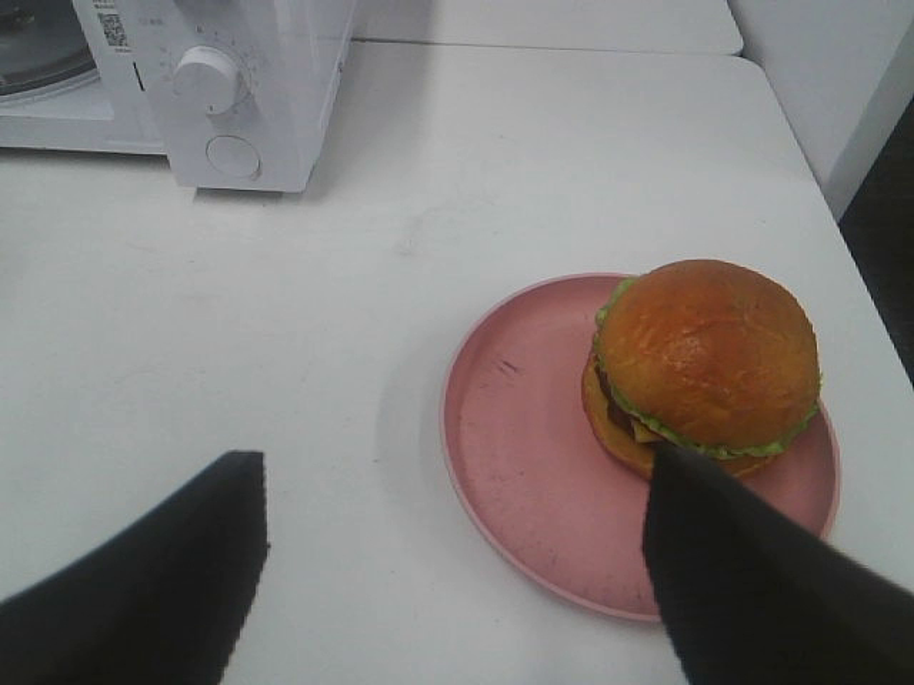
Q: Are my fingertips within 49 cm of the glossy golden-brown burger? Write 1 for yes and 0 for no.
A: 1
